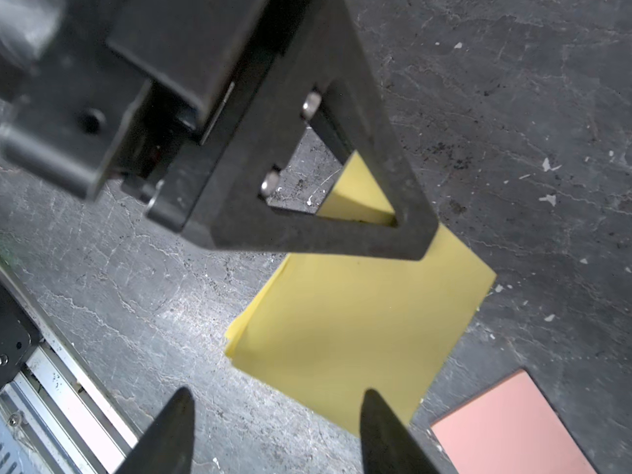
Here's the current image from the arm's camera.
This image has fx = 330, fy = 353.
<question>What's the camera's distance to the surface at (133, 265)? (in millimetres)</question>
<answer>293 mm.</answer>
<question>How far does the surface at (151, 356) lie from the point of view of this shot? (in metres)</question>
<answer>Somewhere near 0.287 m.</answer>
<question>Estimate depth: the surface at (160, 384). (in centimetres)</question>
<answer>That's 28.4 cm.</answer>
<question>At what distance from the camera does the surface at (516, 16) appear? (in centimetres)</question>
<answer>Approximately 27.7 cm.</answer>
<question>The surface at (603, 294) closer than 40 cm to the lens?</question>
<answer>Yes.</answer>
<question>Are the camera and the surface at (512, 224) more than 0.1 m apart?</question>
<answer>Yes.</answer>
